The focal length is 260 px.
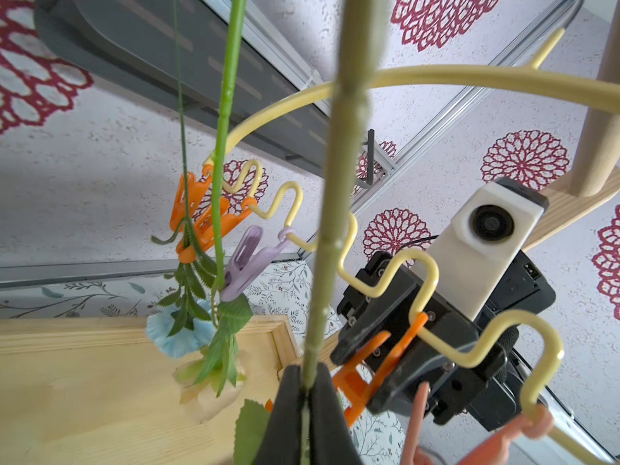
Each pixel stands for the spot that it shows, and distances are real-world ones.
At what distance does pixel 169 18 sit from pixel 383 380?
0.857 ft

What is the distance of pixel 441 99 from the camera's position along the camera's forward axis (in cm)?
66.4

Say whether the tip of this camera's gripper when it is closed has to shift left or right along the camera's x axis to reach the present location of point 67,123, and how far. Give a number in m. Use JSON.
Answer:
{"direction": "left", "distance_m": 0.248}

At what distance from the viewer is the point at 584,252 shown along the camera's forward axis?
22.64 inches

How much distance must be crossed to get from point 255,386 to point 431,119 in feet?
2.466

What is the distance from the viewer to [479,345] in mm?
112

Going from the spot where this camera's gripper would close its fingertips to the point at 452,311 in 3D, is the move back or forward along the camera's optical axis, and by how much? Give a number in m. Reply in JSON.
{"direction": "forward", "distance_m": 0.062}

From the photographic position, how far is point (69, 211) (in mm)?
338

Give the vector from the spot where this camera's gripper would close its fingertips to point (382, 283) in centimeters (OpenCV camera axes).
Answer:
(3.7, -2.4, 4.2)

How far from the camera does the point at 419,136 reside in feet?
2.436

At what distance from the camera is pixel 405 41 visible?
0.436 meters

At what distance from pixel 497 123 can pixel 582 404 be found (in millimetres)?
644

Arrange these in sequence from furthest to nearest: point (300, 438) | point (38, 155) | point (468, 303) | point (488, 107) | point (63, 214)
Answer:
1. point (488, 107)
2. point (63, 214)
3. point (38, 155)
4. point (468, 303)
5. point (300, 438)

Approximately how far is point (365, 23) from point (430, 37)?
56.2cm

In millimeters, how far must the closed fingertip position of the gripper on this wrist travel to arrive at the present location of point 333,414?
28

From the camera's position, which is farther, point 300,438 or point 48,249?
point 48,249

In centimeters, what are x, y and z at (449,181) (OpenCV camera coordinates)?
(39.6, -13.5, 73.4)

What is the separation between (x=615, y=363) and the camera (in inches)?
21.60

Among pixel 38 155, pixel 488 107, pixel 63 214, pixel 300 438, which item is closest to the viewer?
pixel 300 438

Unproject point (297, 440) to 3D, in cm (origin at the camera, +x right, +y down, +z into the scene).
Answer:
(-0.3, 4.7, 6.2)

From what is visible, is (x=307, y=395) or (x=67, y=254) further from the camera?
(x=67, y=254)

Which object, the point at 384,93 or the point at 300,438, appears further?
the point at 384,93

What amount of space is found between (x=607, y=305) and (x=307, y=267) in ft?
2.399

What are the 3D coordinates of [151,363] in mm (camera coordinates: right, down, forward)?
(-232, 180, 383)

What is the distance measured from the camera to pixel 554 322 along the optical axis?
23.65 inches

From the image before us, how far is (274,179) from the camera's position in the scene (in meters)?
0.555

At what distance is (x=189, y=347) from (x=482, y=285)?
0.277 m
